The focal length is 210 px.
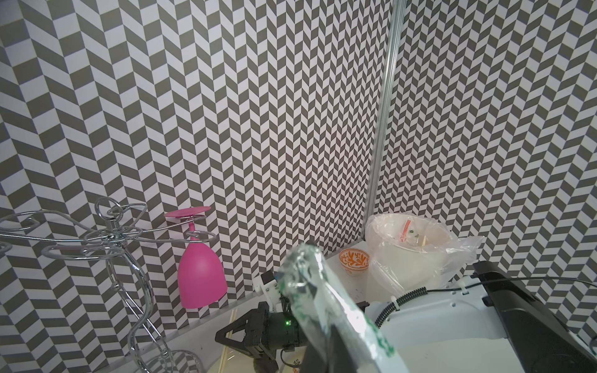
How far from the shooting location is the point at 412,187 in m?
0.75

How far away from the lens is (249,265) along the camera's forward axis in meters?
0.60

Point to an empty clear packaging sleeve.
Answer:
[318, 291]

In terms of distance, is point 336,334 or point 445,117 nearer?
point 336,334

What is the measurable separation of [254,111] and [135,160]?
24.9cm

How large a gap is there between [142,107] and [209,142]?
11.7 cm

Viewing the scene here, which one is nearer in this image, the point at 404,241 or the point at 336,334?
the point at 336,334

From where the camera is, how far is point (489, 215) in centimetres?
60.2

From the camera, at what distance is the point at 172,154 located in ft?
1.34

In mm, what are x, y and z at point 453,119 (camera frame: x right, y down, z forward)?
(409, -228, 622)

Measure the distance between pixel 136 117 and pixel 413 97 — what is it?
29.10 inches

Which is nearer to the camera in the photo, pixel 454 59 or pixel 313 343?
pixel 313 343

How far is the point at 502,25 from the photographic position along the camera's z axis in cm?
51.4

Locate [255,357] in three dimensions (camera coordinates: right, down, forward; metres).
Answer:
(-0.110, 0.265, 0.375)

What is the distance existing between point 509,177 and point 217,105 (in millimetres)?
741

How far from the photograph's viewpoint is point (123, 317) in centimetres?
44.2

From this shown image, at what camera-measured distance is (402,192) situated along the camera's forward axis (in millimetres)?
782

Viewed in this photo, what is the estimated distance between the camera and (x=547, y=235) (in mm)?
523
